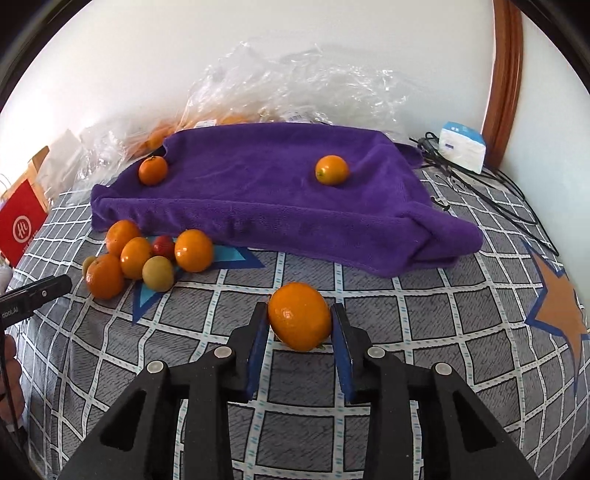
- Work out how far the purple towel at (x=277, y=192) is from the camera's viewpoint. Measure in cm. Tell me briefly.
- It's about 22.0 cm away.
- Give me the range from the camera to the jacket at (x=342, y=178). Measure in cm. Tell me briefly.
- I'd need a view that shows the jacket, and this one doesn't.
